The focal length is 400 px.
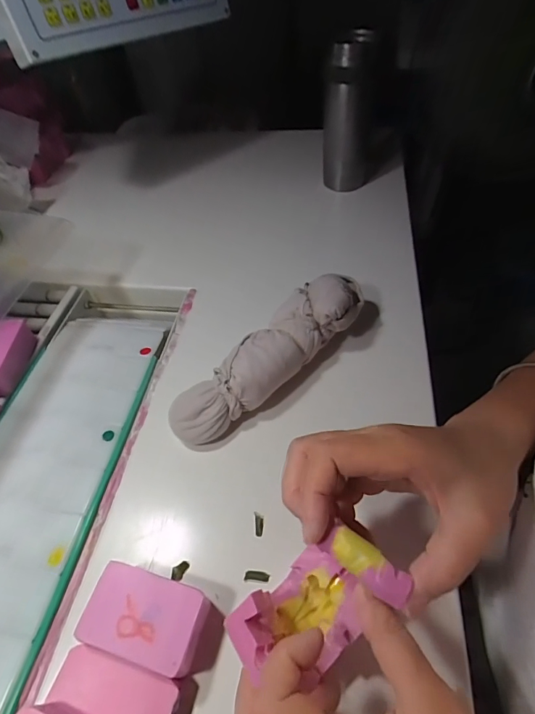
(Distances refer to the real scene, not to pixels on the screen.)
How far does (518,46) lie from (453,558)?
3.374 feet

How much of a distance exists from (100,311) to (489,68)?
0.91m

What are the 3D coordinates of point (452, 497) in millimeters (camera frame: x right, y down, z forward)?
(92, 70, 201)

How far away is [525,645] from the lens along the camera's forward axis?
0.742ft

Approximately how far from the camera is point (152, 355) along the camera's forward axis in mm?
397

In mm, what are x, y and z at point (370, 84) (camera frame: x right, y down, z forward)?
(131, -346, 512)

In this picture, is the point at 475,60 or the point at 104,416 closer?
the point at 104,416

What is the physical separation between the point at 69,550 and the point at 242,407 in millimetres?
162

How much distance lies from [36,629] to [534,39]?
46.71 inches

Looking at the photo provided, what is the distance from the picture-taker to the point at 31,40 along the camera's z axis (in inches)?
14.51

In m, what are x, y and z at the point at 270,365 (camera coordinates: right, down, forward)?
(0.003, 0.007, 0.333)

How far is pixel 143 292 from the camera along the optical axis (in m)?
0.48

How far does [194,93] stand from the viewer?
0.93 metres

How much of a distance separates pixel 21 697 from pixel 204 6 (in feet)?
2.10

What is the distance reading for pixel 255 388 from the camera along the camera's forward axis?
0.33m

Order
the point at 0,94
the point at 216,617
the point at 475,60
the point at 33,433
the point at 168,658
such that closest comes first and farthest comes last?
the point at 168,658 < the point at 216,617 < the point at 33,433 < the point at 0,94 < the point at 475,60

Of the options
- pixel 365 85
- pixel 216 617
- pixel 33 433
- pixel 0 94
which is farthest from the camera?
pixel 0 94

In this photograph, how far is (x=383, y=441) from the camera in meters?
0.21

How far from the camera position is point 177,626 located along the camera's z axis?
237 millimetres

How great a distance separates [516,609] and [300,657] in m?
0.14

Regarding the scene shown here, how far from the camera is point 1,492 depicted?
31.3 cm

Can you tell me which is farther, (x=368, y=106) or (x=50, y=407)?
(x=368, y=106)

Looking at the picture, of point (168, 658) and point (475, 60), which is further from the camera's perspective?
point (475, 60)
